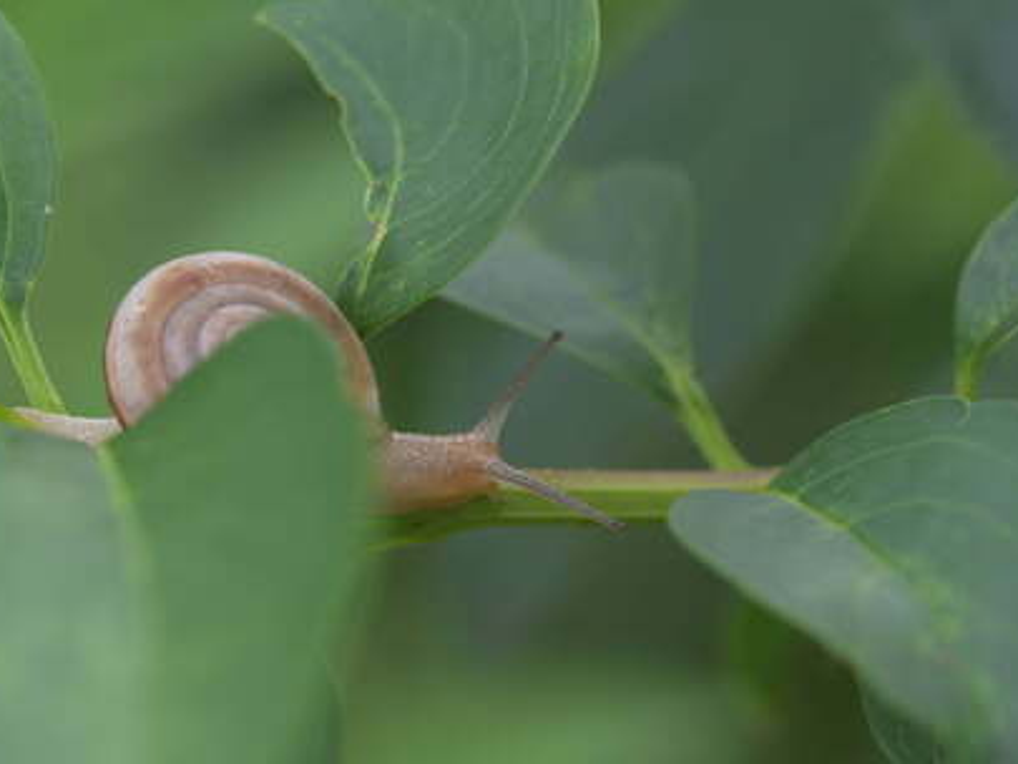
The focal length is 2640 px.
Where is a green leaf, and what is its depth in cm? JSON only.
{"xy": [612, 287], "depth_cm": 17.6}
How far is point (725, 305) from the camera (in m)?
0.223
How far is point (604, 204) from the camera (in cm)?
18.3
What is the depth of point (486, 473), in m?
0.152
